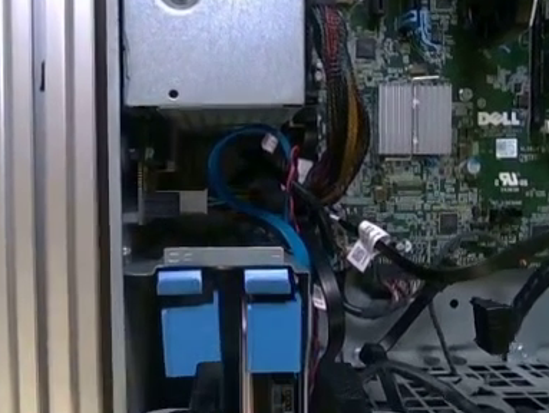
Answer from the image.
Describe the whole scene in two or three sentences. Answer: The photo looks into an open Dell computer, with a green circuit board carrying a silver heatsink at the upper right and a metal box at the top. Bundled cables and a looped blue cable run through the middle, above two blue tabs in a bay at the bottom. A ridged, pale metallic surface runs down the left side.
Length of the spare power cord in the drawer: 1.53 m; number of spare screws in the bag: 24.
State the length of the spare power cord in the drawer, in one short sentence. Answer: The spare power cord is 1.53 m long.
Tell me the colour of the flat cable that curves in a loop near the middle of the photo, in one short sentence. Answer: The looped flat cable is blue.
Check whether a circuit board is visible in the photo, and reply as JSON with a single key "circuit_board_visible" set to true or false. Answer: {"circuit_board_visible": true}
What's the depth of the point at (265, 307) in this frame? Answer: 211 mm.
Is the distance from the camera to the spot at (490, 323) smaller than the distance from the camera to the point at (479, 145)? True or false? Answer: true
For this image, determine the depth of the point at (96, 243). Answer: Depth: 354 mm.
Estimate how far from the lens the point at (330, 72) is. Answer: 270 mm or so.
